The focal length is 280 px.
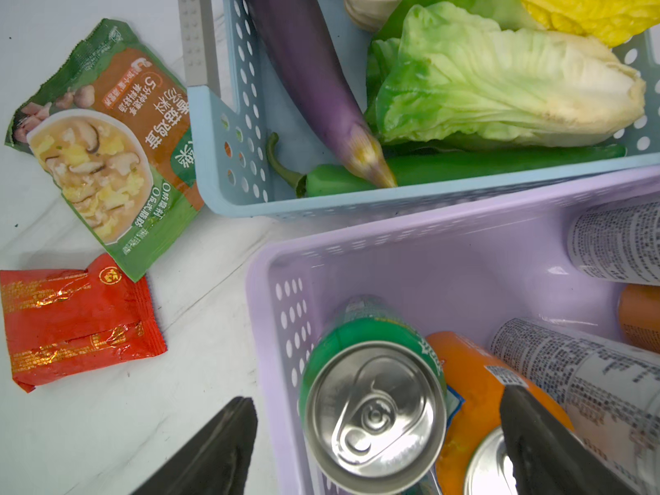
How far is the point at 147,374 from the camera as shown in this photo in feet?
0.74

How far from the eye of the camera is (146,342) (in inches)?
8.60

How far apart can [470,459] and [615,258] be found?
0.16m

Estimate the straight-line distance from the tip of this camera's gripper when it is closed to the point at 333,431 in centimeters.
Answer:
1.8

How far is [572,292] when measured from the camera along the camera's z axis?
200mm

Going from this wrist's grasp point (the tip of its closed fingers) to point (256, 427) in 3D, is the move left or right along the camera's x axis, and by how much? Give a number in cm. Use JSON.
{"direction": "left", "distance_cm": 3.4}

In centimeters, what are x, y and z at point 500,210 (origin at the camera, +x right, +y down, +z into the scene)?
(8.7, -1.8, 13.3)

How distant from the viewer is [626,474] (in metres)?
0.10

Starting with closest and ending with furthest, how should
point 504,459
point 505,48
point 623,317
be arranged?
point 504,459
point 505,48
point 623,317

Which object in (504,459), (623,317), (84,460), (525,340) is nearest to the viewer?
(504,459)

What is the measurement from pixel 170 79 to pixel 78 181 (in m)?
0.10

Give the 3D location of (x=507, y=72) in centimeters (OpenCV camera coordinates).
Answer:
(8.5, -7.8, 12.4)

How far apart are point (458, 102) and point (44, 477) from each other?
0.37 metres

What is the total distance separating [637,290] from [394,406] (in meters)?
0.22

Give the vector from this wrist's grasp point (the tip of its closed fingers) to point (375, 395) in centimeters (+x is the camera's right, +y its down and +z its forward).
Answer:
(0.7, 0.1, 0.7)

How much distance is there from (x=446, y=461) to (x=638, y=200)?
188 mm

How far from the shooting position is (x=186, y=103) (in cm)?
21.5

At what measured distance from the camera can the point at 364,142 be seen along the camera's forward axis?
15.3 centimetres

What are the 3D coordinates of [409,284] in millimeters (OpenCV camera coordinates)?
(62, 27, 209)

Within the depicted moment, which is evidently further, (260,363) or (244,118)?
(244,118)

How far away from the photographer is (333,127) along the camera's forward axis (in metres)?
0.16

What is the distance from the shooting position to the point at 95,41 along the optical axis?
225mm

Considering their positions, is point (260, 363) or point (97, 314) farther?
point (97, 314)

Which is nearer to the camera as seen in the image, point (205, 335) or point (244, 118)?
point (244, 118)

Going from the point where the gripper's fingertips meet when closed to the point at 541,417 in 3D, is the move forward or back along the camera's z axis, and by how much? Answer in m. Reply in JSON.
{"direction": "back", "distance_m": 0.021}

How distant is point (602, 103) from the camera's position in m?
0.12

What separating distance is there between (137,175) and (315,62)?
0.15 m
